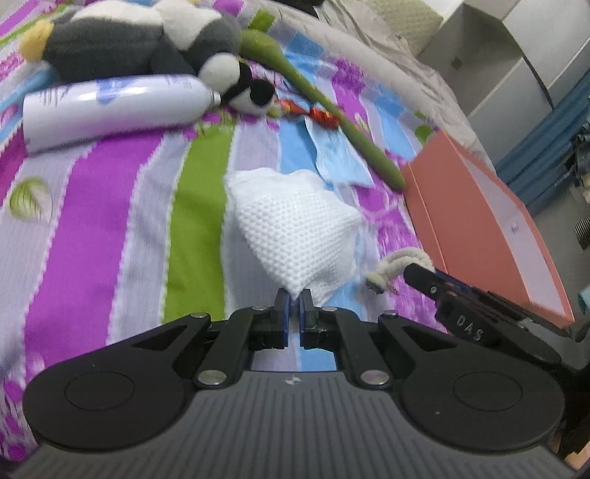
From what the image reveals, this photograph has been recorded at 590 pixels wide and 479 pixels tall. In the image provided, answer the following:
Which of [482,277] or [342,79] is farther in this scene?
[342,79]

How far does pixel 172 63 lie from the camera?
0.899 ft

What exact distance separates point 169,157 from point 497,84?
2158 mm

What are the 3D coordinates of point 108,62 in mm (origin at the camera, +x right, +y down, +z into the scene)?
(-198, -181, 202)

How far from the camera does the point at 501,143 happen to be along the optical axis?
1796 millimetres

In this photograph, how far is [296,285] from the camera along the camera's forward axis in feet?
0.488

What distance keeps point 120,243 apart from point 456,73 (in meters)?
2.504

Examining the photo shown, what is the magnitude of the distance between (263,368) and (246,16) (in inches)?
25.14

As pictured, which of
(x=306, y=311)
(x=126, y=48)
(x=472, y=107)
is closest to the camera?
(x=306, y=311)

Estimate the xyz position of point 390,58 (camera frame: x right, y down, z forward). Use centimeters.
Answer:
(35.6, -64.6, 83.4)

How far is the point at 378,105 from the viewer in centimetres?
58.4

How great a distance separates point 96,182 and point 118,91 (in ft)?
0.315

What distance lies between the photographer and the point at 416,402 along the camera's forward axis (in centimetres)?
4.7

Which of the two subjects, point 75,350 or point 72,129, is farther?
point 72,129

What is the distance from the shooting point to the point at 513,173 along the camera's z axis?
6.104 ft

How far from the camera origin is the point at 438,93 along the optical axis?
86.1cm

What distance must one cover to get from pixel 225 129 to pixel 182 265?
0.188 metres

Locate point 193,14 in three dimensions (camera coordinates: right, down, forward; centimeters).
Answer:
(-13.2, -28.4, 25.9)

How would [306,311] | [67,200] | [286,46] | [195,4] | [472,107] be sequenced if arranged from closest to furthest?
[306,311] < [67,200] < [195,4] < [286,46] < [472,107]

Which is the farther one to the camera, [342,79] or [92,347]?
[342,79]

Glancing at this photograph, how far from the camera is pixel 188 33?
263 millimetres

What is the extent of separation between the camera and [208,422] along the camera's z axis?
0.043m

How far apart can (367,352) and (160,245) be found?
0.560 ft
